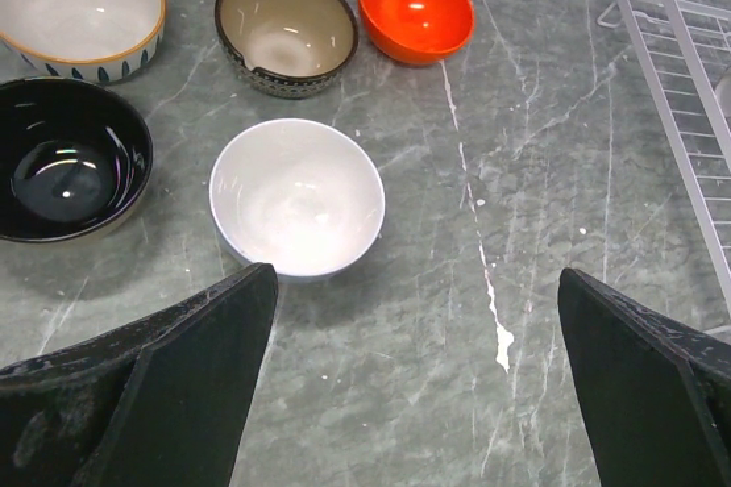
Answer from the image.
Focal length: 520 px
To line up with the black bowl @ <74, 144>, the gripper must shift left.
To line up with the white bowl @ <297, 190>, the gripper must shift left.
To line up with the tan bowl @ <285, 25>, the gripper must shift left.
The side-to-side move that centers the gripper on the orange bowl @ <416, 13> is 0.9 cm to the left.
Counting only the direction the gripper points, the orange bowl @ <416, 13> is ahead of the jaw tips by 39.8 cm.
